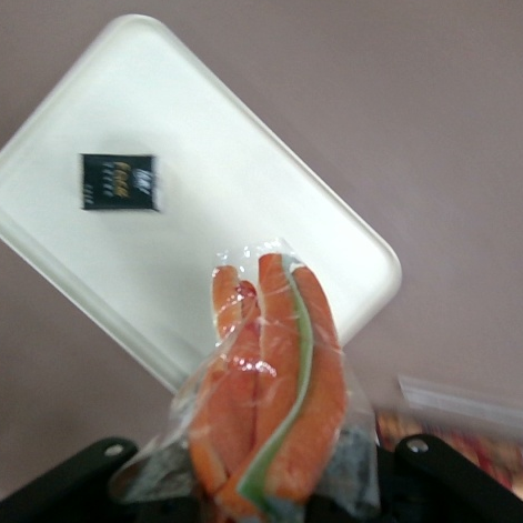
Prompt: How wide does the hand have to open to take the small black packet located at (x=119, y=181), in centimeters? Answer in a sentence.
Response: In reality, the small black packet located at (x=119, y=181) is 6.9 centimeters wide.

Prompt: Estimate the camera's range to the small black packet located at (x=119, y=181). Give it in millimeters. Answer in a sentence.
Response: Relative to the camera, the small black packet located at (x=119, y=181) sits at a depth of 407 millimeters.

